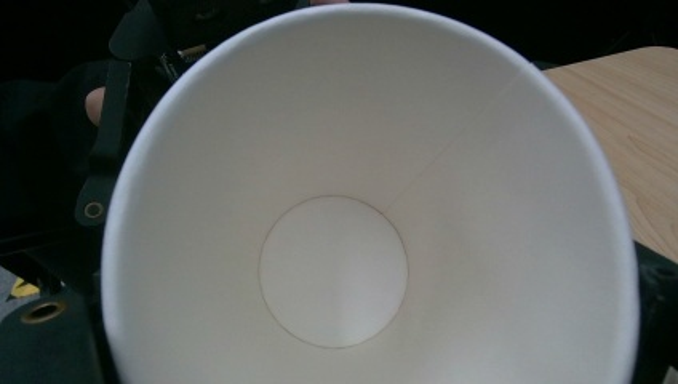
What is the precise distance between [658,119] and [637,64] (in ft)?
0.415

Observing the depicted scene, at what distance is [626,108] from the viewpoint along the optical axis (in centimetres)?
35.9

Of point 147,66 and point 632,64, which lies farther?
point 632,64

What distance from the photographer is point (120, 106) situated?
0.115 metres

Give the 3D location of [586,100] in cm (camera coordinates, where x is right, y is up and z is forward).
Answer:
(27.3, 10.1, 38.0)

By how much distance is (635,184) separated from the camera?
280mm

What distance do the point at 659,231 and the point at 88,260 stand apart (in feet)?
1.607

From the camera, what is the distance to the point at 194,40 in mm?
123

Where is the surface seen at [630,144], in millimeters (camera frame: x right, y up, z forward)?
(268, 43, 316)

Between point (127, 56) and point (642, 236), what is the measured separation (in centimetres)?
32.3

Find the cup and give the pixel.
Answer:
(336, 271)

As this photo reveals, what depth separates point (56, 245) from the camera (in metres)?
0.322

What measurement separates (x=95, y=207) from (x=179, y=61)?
0.058 metres

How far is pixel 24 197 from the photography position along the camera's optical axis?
274mm

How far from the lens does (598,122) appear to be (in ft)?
1.142

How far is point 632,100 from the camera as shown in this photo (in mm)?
367

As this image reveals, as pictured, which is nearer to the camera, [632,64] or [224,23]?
[224,23]
